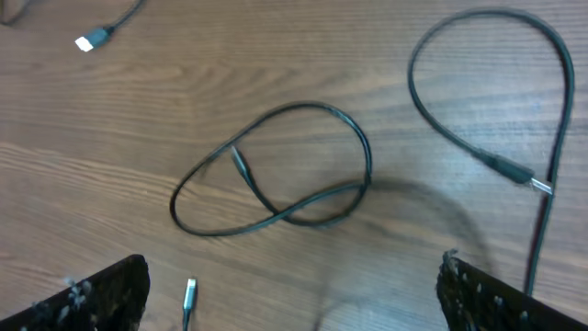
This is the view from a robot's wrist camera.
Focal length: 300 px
The surface at (130, 228) to the surface at (553, 229), how far? ~408 millimetres
From where the camera stands, is the surface at (188, 133) or the surface at (553, 229) closer? the surface at (553, 229)
i need the depth for the surface at (414, 69) ~242 millimetres
What's the distance to the surface at (130, 228) from the camera position? ~355 millimetres
How much distance lies between the surface at (114, 102) and the surface at (188, 133), point to point? ~124 millimetres
Okay, how far behind the surface at (508, 213) does the surface at (316, 299) sit? ~53 millimetres
How far do you reckon the surface at (316, 299) is from the surface at (414, 69)? ~216 millimetres
The surface at (114, 102) is how far from the camera? ~365 millimetres
